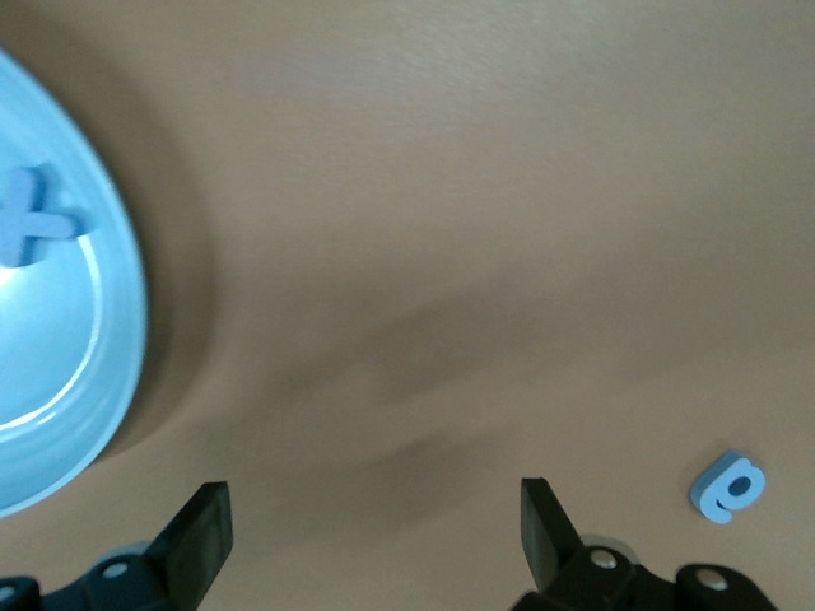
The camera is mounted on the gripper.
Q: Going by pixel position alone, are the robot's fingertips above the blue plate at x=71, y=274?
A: No.
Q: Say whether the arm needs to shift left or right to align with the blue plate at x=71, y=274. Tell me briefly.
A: My answer: left.
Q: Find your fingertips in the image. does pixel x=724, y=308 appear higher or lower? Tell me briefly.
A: In the image, pixel x=724, y=308 appears higher than the fingertips.
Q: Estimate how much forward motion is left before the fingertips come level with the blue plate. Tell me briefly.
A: 3.1 centimetres more.
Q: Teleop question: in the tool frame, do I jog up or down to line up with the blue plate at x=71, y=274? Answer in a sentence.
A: It's up in the gripper's frame.
